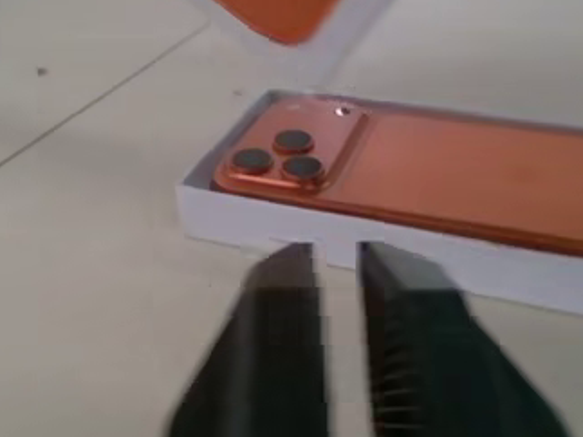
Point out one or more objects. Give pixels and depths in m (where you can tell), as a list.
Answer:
- phone (504, 181)
- box (504, 284): 0.225 m

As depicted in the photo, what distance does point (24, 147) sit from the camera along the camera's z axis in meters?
0.32

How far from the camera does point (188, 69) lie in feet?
1.27

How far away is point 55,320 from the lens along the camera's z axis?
0.22m

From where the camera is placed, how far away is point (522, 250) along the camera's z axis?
21.7cm

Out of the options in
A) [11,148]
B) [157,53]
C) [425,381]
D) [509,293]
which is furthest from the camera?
[157,53]

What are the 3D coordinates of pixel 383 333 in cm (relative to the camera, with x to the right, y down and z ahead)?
(1.0, 1.2, 7.8)

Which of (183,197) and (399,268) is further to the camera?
(183,197)

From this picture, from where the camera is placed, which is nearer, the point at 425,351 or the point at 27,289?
the point at 425,351

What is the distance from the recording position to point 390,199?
0.24 m

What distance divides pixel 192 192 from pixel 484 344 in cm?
18.9

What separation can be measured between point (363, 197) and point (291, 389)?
0.18 metres

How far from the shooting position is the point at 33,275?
9.44 inches

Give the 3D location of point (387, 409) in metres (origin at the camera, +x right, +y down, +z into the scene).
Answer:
(0.010, 0.020, 0.075)

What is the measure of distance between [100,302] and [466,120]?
15.7 centimetres

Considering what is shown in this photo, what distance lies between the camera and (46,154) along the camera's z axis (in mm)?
312

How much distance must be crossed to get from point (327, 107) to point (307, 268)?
8.37 inches

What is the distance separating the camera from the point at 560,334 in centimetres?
21.3
